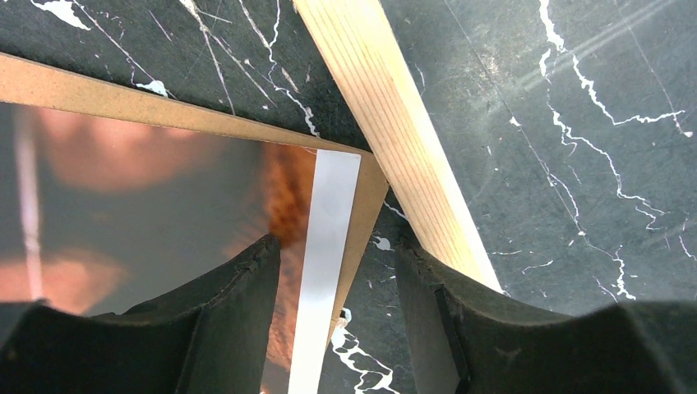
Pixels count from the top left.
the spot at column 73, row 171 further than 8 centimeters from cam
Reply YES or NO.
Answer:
YES
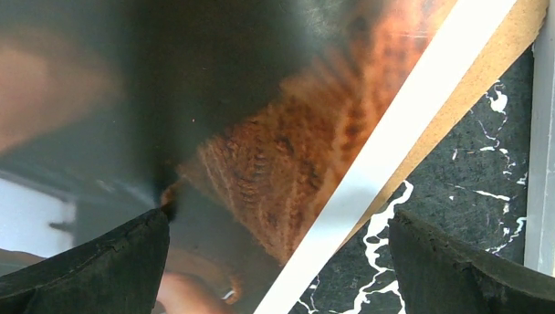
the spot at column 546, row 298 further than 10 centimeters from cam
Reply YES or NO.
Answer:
NO
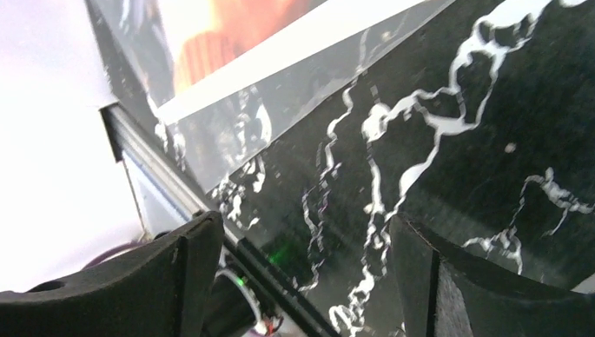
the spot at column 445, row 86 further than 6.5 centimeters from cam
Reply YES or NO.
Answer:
YES
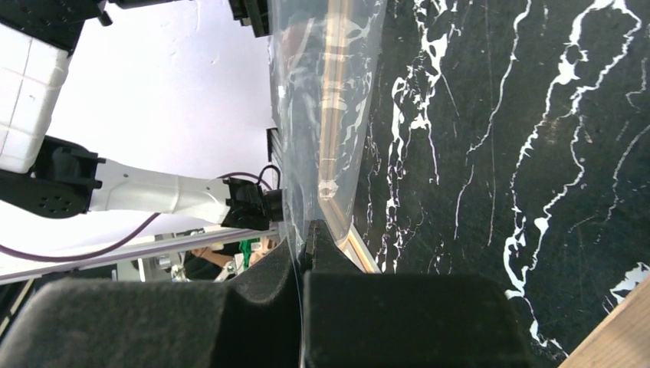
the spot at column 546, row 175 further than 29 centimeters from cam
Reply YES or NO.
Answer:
NO
